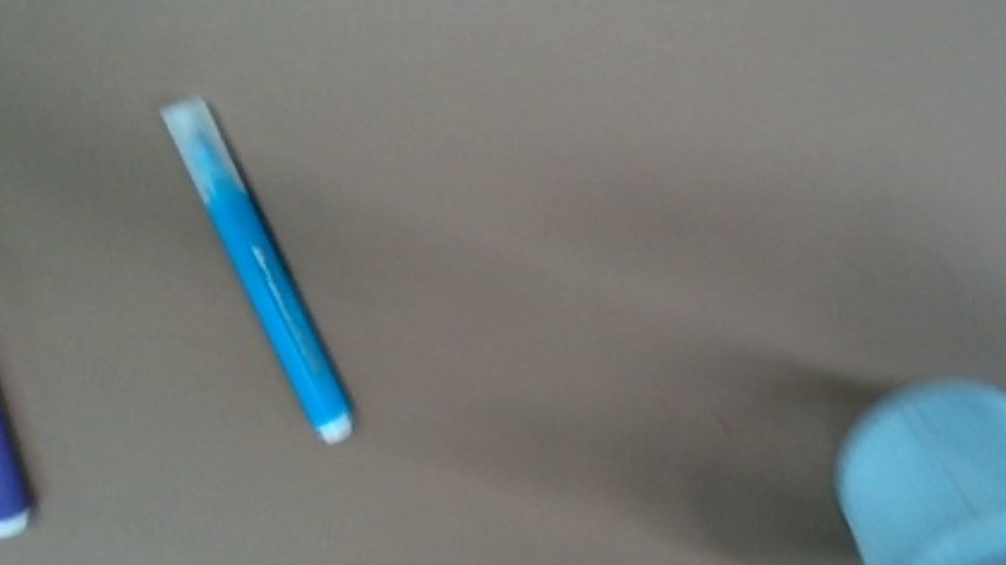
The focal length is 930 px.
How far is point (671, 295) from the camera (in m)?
0.34
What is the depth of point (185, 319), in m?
0.36
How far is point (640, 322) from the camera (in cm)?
34.7
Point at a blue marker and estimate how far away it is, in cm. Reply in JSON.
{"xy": [264, 271], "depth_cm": 33.9}
